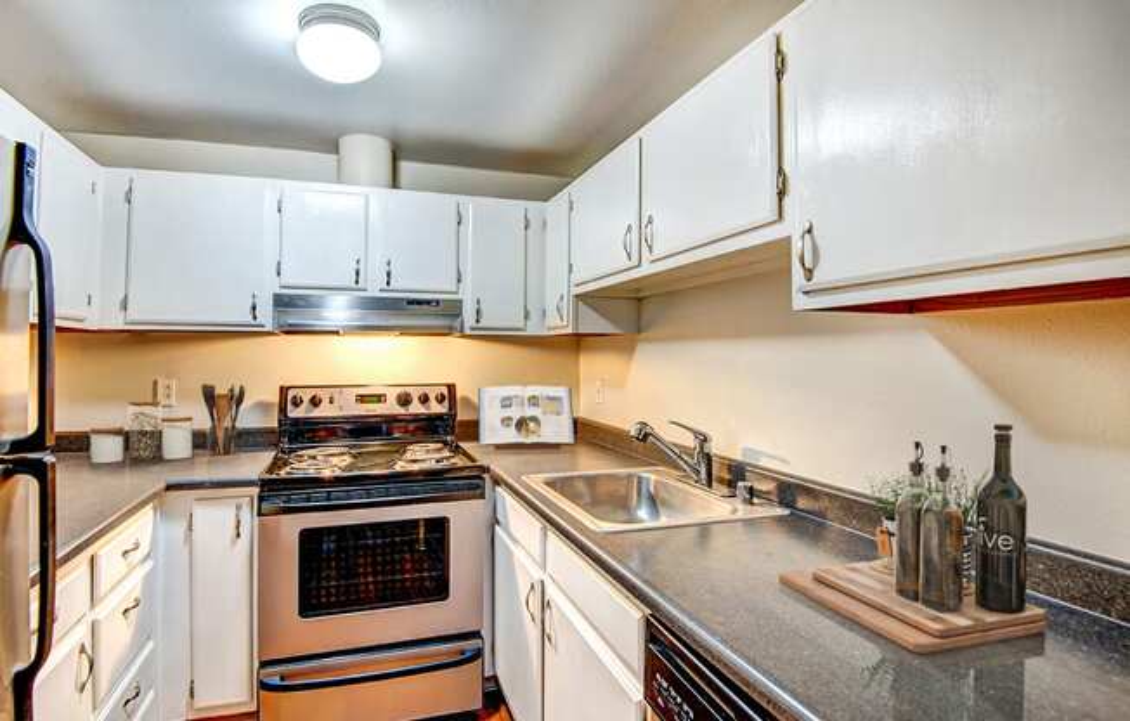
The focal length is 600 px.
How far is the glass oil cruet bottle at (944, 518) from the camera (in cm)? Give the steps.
Edges: (941, 445), (941, 611)
Physical size ≈ 27.0 cm
Size in pixels = 611 - 445 = 166 px
Depth = focal length · physical size / size in pixels = 600 · 27.0 / 166 = 97.6 cm
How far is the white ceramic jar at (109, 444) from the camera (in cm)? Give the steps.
Edges: (88, 448), (125, 448)
Physical size ≈ 14.0 cm
Size in pixels = 125 - 88 = 37 px
Depth = focal length · physical size / size in pixels = 600 · 14.0 / 37 = 227.0 cm
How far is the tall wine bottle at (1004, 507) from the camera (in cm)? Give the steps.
Edges: (1000, 424), (1000, 613)
Physical size ≈ 30.1 cm
Size in pixels = 613 - 424 = 189 px
Depth = focal length · physical size / size in pixels = 600 · 30.1 / 189 = 95.6 cm
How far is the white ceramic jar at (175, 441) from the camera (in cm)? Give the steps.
Edges: (176, 416), (176, 460)
Physical size ≈ 17.2 cm
Size in pixels = 460 - 416 = 44 px
Depth = focal length · physical size / size in pixels = 600 · 17.2 / 44 = 234.5 cm
